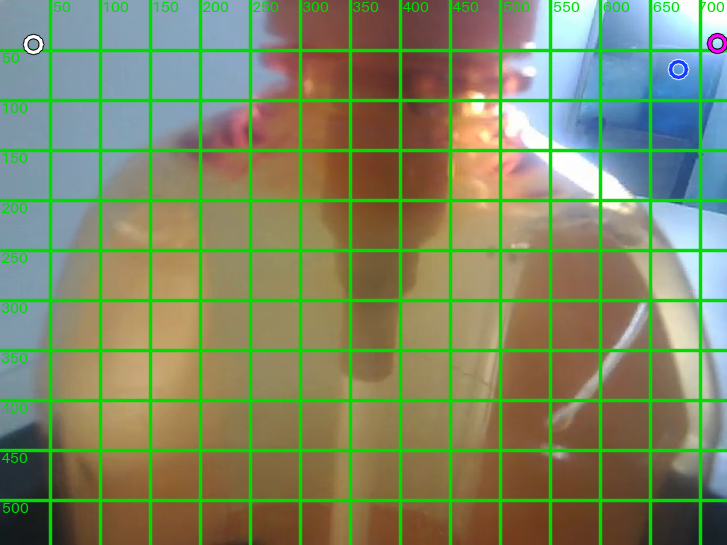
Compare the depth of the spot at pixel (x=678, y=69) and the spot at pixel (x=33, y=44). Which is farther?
spot at pixel (x=678, y=69)

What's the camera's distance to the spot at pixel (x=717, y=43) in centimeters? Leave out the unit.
267.9

